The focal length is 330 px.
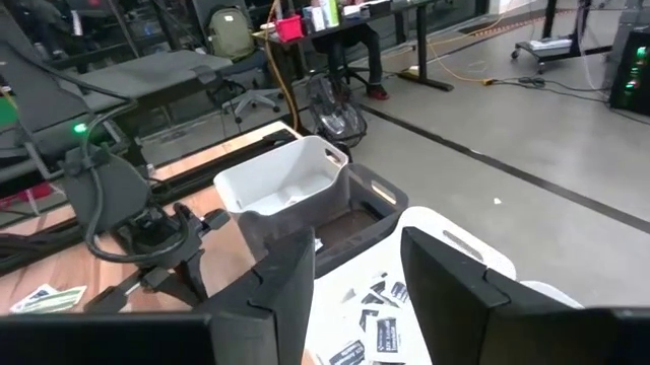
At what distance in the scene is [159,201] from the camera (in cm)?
64.3

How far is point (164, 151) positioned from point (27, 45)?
118.08 inches

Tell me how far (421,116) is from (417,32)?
36.16 inches

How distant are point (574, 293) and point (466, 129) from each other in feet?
4.534

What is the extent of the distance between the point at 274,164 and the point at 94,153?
0.306 metres

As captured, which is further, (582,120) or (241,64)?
(241,64)

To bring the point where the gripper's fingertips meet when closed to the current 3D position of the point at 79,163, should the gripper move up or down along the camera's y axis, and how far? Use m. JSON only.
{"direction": "up", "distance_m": 0.035}

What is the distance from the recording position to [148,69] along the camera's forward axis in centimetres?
108.9

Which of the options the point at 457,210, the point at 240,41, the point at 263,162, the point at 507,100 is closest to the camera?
the point at 263,162

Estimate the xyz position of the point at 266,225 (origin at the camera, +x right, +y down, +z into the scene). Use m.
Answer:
(-0.090, 0.062, 0.462)

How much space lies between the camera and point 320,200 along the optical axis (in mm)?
494

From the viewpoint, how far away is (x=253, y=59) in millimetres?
3056

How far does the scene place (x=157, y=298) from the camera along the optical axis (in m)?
0.448

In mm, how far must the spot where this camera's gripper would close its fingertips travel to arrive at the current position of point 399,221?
288

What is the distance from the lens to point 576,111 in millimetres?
2284

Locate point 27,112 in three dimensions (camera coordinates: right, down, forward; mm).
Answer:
(-300, -69, 322)

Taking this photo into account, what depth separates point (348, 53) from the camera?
3397 mm

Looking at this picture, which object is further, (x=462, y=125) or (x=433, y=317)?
(x=462, y=125)

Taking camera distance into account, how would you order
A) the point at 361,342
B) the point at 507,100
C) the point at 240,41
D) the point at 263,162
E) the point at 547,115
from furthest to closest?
the point at 240,41, the point at 507,100, the point at 547,115, the point at 263,162, the point at 361,342

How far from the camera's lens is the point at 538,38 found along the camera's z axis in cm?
349.1

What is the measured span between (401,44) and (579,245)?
3.552 metres

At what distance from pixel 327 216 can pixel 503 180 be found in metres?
1.615

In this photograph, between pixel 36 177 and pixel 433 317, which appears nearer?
pixel 433 317

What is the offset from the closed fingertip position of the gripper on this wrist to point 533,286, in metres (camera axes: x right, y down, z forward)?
(0.161, 0.070, 0.166)

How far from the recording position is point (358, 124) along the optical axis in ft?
7.776

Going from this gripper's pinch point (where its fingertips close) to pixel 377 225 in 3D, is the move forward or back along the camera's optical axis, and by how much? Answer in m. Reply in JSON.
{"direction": "forward", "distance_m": 0.269}

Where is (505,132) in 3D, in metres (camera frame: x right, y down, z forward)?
(1.185, -0.336, 2.221)
